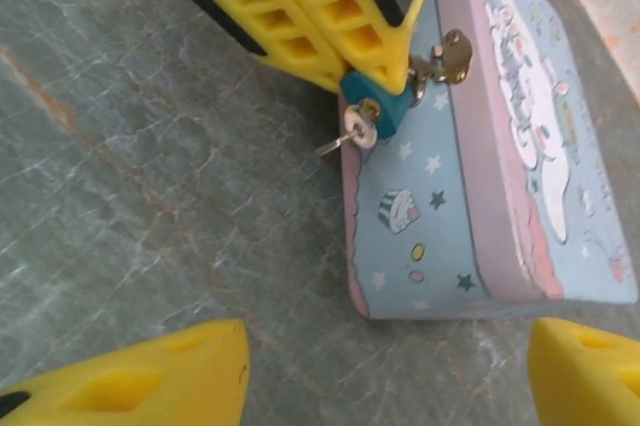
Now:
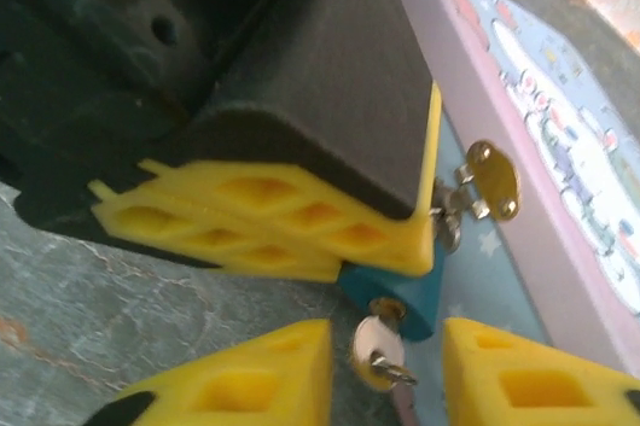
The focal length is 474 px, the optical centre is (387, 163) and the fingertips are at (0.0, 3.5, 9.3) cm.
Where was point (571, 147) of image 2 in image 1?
[522, 66]
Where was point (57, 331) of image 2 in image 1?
[96, 125]
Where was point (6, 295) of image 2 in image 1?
[60, 86]
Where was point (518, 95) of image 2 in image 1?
[493, 14]
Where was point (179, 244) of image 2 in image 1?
[249, 20]
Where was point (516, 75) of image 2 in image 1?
[497, 2]
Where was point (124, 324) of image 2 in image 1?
[148, 135]
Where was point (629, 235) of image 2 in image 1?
[545, 136]
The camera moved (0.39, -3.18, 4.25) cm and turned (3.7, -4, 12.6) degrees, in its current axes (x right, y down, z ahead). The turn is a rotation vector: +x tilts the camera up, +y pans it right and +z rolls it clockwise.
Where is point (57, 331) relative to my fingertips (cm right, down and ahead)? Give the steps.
In image 1: (96, 125)
Lens distortion: small
Corrected for the turn = (96, 125) rotated by (-3.7, 4, -12.6) degrees = (141, 215)
Disparity in y = 215 − 331 = -116 px
Pixels from centre = 215 − 163 = 52 px
Depth = (focal length × move down − pixels from centre × move ahead) / disparity = (474 × (-3.18) − 52 × 4.25) / (-116) = (-1507.32 − 221) / (-116) = -1728.32 / (-116) = 14.9 cm
Right of the camera = (x − centre x) × depth / focal length = (57 − 387) × 14.9 / 474 = -10.4 cm
Down from the camera = (y − centre y) × depth / focal length = (331 − 163) × 14.9 / 474 = 5.3 cm
Offset = (right, down, depth) − fingertips = (-10.4, 5.3, 14.9) − (0.0, 3.5, 9.3) = (-10.4, 1.8, 5.6) cm
Would the fingertips close on that exact spot? no
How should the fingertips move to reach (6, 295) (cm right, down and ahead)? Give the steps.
In image 1: (60, 86)
Lens distortion: small
Corrected for the turn = (60, 86) rotated by (-3.7, 4, -12.6) degrees = (102, 186)
Disparity in y = 186 − 295 = -109 px
Pixels from centre = 186 − 163 = 23 px
Depth = (focal length × move down − pixels from centre × move ahead) / disparity = (474 × (-3.18) − 23 × 4.25) / (-109) = (-1507.32 − 97.75) / (-109) = -1605.07 / (-109) = 14.7 cm
Right of the camera ≈ -12.0 cm
Down from the camera ≈ 4.2 cm
Offset = (right, down, depth) − fingertips = (-12.0, 4.2, 14.7) − (0.0, 3.5, 9.3) = (-12.0, 0.7, 5.4) cm
Would the fingertips close on that exact spot? no
